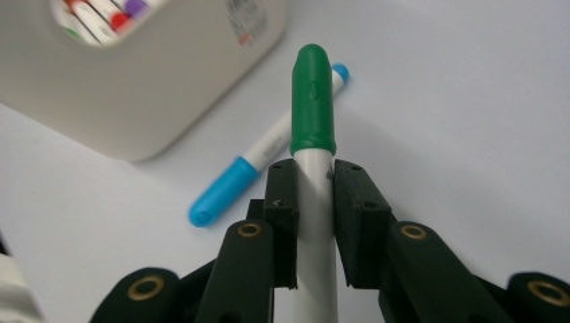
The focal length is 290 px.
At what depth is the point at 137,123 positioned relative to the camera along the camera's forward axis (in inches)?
6.50

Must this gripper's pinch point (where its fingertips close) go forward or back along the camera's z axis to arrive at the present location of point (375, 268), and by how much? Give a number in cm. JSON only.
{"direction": "back", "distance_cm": 3.8}

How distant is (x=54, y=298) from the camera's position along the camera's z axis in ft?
0.576

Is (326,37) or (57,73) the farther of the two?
(326,37)

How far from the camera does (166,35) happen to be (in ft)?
0.464

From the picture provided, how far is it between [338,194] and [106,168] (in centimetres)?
18.4

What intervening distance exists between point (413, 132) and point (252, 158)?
0.099m

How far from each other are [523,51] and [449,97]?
5.8 centimetres

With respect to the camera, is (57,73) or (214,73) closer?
(57,73)

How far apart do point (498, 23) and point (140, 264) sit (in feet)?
0.921

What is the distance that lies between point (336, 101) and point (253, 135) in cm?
6.0

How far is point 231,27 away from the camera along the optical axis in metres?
0.169

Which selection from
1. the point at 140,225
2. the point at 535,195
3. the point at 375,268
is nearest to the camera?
the point at 375,268

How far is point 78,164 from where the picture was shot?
0.212 meters

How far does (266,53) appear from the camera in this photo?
8.75 inches

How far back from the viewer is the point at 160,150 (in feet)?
0.637

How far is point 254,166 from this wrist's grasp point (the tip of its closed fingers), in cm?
6.6

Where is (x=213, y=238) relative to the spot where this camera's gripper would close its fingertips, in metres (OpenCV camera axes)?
(-0.051, 0.039, 0.061)

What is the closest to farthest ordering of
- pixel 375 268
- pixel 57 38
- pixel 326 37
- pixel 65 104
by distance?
pixel 375 268 → pixel 57 38 → pixel 65 104 → pixel 326 37

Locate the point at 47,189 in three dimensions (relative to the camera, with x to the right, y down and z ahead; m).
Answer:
(-0.171, 0.020, 0.209)

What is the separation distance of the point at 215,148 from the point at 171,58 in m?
0.065

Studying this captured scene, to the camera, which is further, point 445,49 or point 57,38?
point 445,49

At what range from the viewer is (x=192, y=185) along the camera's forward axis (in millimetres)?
190

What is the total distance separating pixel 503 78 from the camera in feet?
0.594

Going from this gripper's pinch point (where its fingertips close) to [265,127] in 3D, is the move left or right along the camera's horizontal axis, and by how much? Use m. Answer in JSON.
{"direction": "left", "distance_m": 0.022}

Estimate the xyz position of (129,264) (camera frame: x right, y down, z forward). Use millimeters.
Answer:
(-94, 62, 176)

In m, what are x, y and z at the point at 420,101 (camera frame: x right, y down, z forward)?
(0.086, -0.038, 0.185)
